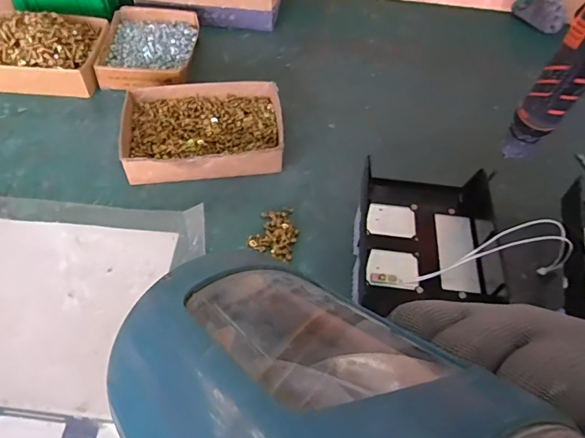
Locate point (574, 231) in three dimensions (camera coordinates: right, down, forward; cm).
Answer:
(29.8, 1.3, 48.0)

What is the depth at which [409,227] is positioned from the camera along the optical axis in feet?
1.686

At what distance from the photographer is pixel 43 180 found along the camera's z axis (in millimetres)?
600

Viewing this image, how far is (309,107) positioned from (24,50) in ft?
1.413

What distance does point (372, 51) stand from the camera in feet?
2.574

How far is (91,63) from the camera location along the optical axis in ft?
2.268

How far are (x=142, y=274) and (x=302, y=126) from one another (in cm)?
31.2

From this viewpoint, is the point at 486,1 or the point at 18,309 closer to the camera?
the point at 18,309

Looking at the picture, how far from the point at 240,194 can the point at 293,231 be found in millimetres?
95

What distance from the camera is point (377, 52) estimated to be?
2.579ft

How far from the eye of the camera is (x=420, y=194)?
0.542 meters

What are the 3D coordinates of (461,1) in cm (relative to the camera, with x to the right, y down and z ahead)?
(34.8, -44.7, 93.0)

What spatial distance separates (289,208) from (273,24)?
41.3 centimetres

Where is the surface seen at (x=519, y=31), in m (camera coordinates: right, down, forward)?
(0.444, -0.365, 0.883)

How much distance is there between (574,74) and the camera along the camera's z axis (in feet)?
1.231

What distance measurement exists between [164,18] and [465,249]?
640 millimetres

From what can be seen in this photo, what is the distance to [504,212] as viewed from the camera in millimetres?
610

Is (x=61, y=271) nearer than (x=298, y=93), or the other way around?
(x=61, y=271)

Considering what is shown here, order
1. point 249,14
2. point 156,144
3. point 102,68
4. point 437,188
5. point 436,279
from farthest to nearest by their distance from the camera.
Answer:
point 249,14 > point 102,68 > point 156,144 > point 437,188 > point 436,279

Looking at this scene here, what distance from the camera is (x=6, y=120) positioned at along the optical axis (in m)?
0.656

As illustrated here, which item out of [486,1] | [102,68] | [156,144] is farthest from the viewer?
[486,1]

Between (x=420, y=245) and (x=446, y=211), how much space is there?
6.1cm

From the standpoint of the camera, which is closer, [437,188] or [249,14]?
[437,188]
